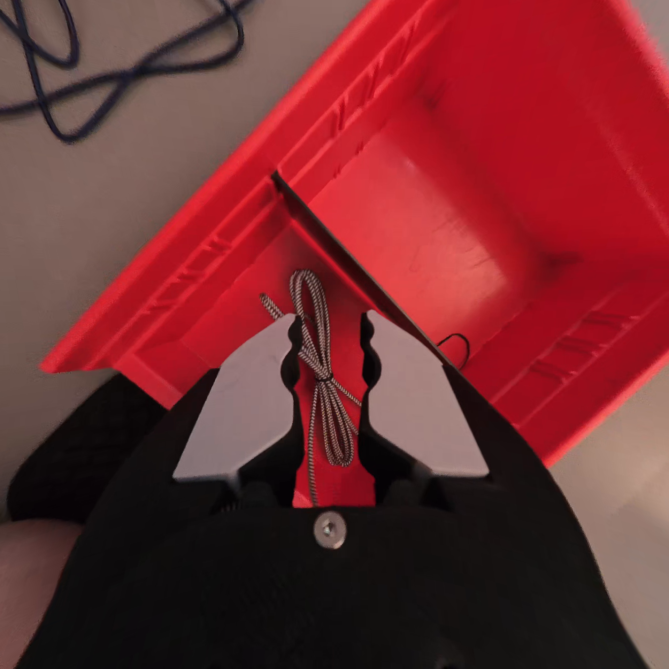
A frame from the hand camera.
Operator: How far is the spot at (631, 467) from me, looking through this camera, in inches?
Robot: ~11.1 in.
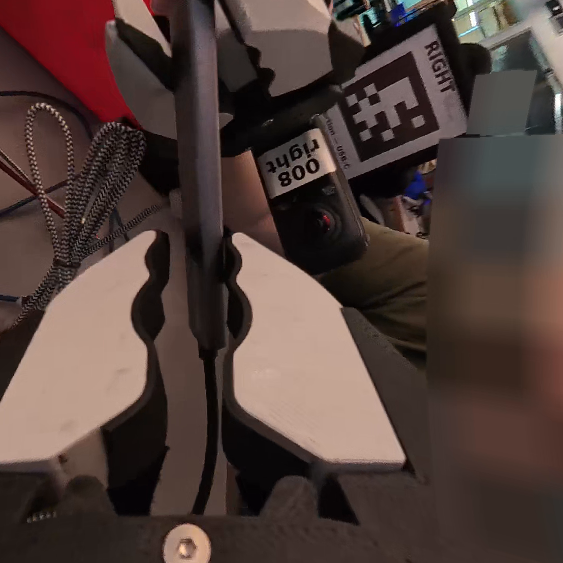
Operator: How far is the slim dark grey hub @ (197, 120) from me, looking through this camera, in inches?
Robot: ~4.5 in.
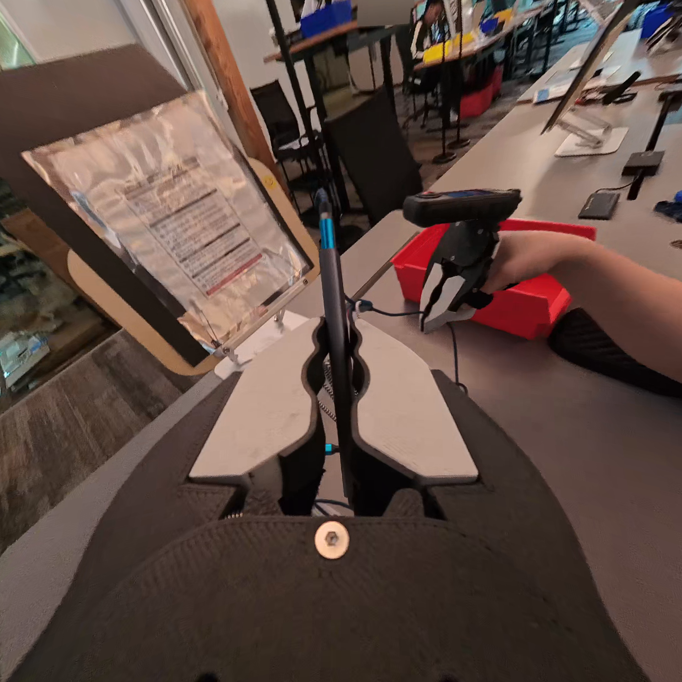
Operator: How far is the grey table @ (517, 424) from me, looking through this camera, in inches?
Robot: ~15.9 in.
